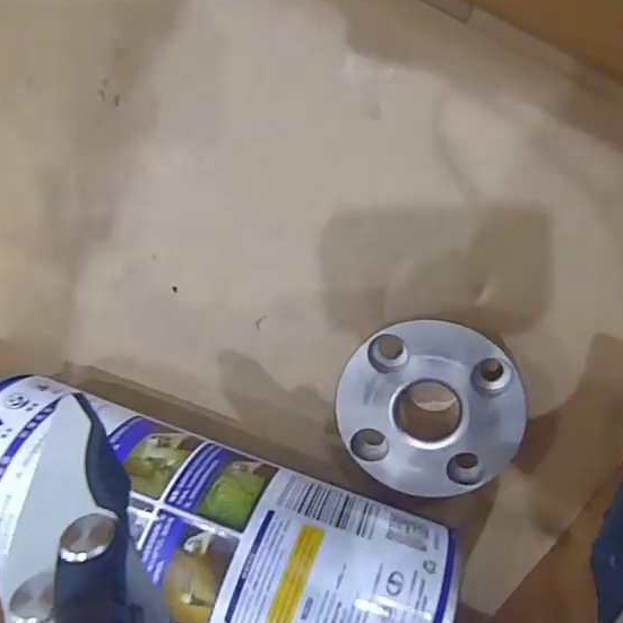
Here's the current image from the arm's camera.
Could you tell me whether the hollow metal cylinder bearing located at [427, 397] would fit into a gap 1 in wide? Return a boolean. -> False
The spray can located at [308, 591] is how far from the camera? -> 14.1 cm.
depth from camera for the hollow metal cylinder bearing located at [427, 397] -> 16.0 cm.
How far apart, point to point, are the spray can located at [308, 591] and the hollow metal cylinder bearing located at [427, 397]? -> 6.3 cm.
